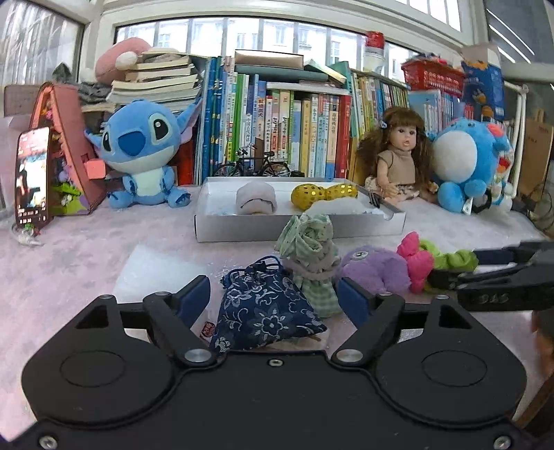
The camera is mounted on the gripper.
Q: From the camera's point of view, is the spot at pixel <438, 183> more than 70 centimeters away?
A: no
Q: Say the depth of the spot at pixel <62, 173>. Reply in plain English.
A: Its depth is about 33.8 centimeters.
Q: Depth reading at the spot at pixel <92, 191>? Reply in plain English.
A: 39.1 centimeters.
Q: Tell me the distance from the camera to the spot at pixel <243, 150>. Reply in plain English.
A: Close to 57.0 centimeters.
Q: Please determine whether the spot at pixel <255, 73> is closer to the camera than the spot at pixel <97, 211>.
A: no
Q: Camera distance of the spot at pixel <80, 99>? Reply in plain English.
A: Looks like 43.4 centimeters.
